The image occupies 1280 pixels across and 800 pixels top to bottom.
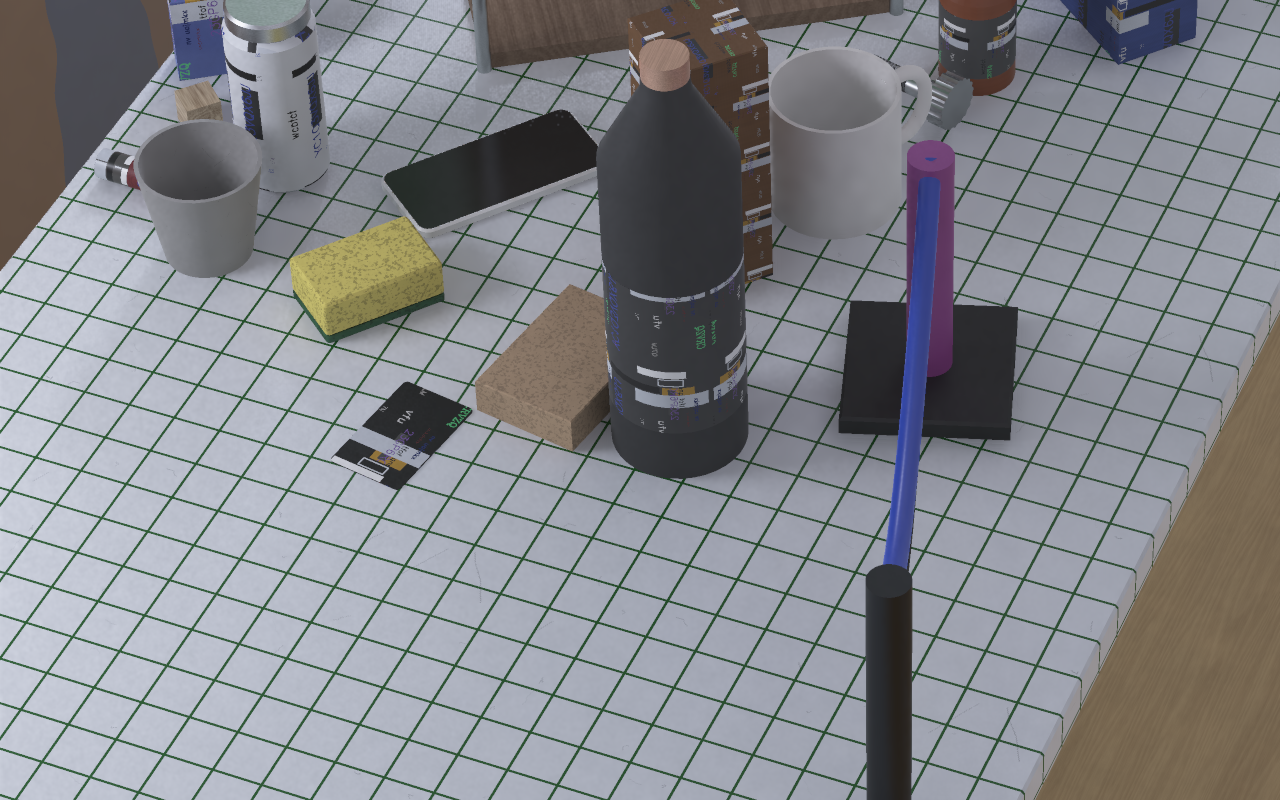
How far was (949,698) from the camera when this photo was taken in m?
2.923

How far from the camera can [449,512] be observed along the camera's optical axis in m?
3.054

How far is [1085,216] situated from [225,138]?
22.67 inches

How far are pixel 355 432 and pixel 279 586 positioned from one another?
14.2 centimetres

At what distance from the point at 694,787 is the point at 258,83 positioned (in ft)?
2.036

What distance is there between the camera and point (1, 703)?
9.672 feet

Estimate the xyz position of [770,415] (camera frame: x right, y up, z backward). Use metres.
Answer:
(0.084, -0.010, -3.108)

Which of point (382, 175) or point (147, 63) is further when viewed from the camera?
point (147, 63)

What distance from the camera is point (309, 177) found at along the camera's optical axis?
10.741 feet

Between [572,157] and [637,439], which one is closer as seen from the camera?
[637,439]

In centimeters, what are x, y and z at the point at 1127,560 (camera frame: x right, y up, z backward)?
(30.2, -9.9, -300.2)

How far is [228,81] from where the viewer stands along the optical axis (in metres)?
3.238

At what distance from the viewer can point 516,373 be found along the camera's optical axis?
310.6cm

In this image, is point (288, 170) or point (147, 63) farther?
point (147, 63)

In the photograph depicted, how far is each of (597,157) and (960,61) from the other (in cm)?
45.6

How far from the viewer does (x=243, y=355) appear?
3.167 m

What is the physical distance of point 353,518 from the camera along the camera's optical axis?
10.017 ft
